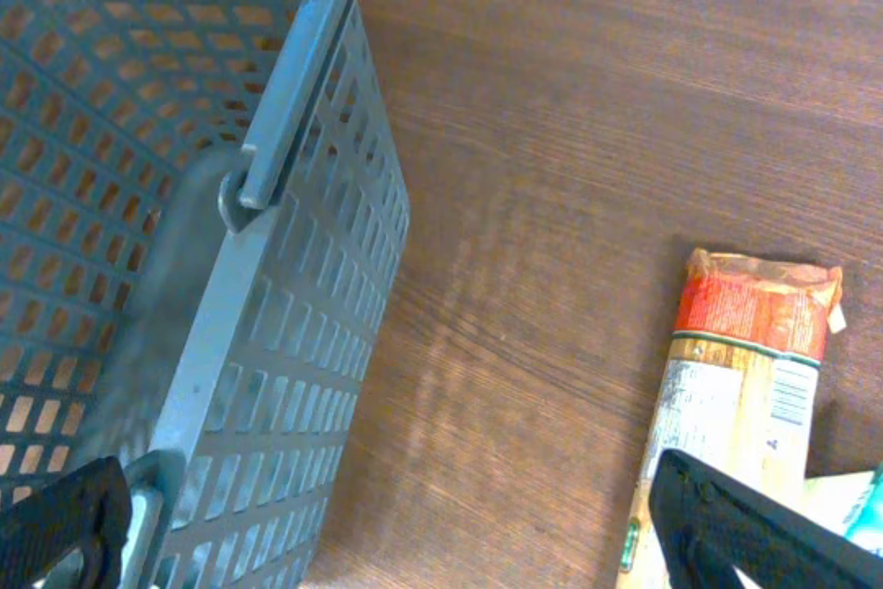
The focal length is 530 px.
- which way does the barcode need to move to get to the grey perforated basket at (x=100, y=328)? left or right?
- left
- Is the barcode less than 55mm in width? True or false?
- true
